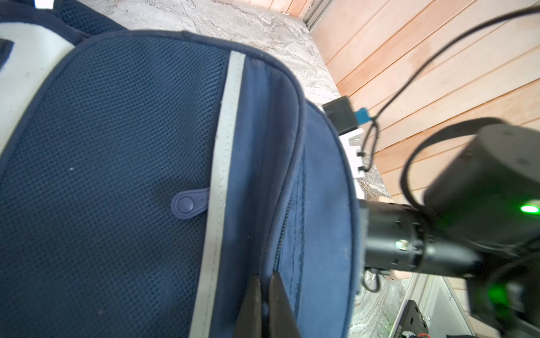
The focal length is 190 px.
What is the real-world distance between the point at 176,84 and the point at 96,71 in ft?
0.17

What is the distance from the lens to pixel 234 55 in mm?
120

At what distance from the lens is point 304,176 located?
0.364 ft

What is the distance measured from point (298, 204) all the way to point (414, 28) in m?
0.59

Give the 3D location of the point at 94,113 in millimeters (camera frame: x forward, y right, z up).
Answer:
(109, -99, 32)

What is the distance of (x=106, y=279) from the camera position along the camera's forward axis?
0.324ft

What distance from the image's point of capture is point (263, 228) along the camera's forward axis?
3.97 inches

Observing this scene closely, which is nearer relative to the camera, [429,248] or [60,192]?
[60,192]

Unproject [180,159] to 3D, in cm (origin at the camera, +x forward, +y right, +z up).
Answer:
(10.9, -4.8, 0.7)

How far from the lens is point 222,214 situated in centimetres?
10.9

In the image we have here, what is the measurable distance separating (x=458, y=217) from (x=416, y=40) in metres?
0.52

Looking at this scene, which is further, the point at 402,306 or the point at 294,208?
the point at 402,306

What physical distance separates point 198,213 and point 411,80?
607mm

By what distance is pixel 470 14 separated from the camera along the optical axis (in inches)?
15.34

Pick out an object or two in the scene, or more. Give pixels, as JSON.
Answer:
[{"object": "small green light", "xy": [529, 208]}]

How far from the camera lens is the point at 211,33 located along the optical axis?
0.35 metres

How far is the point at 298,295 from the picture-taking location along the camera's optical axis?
0.312 ft

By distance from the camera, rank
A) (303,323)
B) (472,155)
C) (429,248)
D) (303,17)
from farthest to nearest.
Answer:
1. (303,17)
2. (429,248)
3. (472,155)
4. (303,323)
